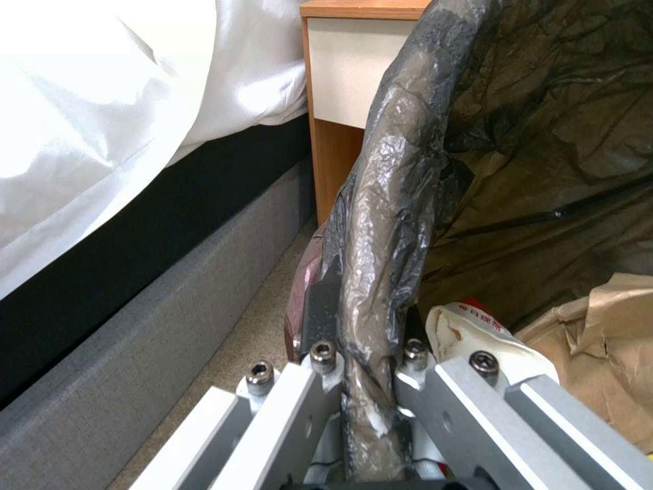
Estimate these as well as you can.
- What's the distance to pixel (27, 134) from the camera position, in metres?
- The depth is 0.314m.
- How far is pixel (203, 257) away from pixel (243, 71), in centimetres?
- Close to 24.0cm.
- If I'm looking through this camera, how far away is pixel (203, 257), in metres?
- Its depth is about 0.572m.
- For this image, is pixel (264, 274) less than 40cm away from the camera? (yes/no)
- No.
